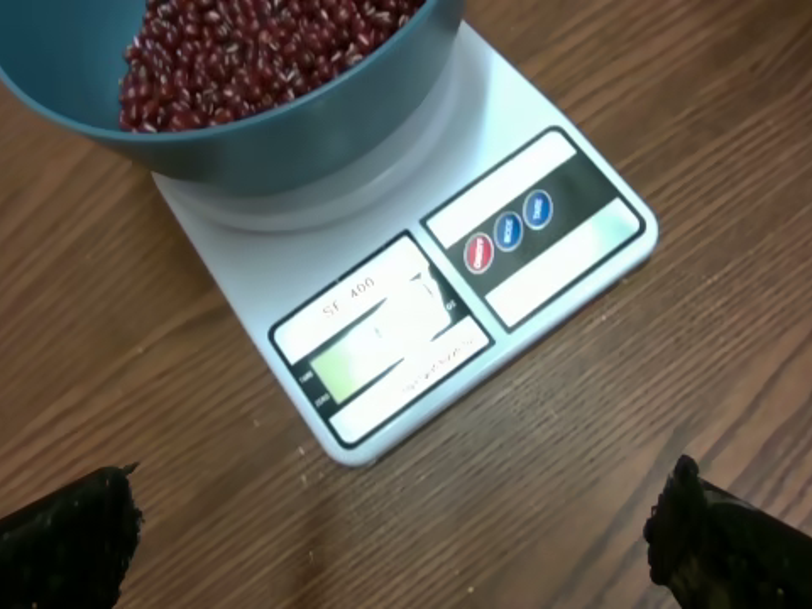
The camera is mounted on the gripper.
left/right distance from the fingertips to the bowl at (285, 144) Should be 0.03 m to the left.
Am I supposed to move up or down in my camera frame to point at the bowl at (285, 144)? The gripper should go up.
